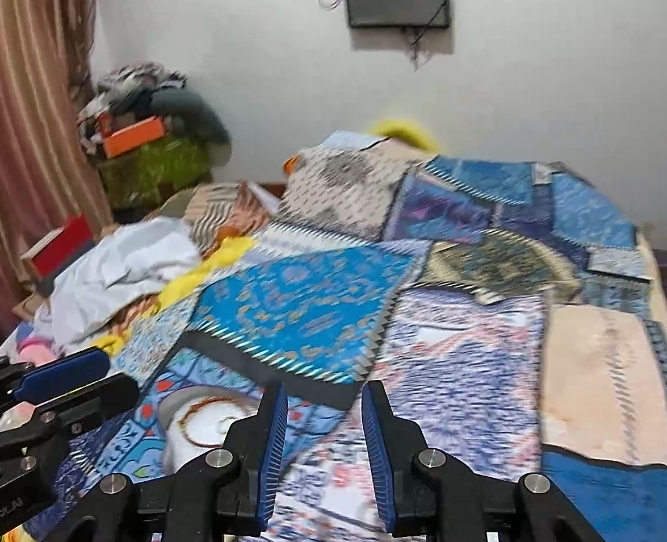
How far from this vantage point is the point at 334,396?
0.301 m

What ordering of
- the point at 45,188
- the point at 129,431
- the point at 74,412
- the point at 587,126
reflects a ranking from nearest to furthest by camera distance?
the point at 74,412
the point at 129,431
the point at 587,126
the point at 45,188

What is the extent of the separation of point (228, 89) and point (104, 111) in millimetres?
655

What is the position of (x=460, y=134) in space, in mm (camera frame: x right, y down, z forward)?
(540, -590, 1349)

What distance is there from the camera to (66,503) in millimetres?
199

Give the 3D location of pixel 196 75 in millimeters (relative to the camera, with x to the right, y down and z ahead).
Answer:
(-695, -1043, 1537)

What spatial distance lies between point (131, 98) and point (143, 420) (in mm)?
1586

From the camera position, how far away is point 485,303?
0.370 metres

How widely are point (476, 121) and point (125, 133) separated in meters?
1.506

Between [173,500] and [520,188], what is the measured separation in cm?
84.3

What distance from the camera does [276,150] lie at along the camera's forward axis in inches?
66.30

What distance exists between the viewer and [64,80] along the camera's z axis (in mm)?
1260

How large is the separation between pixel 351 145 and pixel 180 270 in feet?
1.621

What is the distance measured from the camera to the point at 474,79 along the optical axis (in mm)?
1187

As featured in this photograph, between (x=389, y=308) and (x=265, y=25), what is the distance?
1536mm

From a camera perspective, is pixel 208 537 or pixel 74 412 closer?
pixel 208 537

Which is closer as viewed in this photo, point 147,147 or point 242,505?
point 242,505

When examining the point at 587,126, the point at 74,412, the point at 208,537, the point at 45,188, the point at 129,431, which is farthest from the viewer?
the point at 45,188

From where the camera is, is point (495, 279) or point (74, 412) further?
point (495, 279)

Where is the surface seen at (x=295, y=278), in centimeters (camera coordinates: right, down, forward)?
(-4.7, 0.9, 43.2)

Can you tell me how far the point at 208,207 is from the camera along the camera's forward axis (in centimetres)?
111.0

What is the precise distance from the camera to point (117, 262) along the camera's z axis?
2.543 ft

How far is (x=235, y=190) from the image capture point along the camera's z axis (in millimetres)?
1122
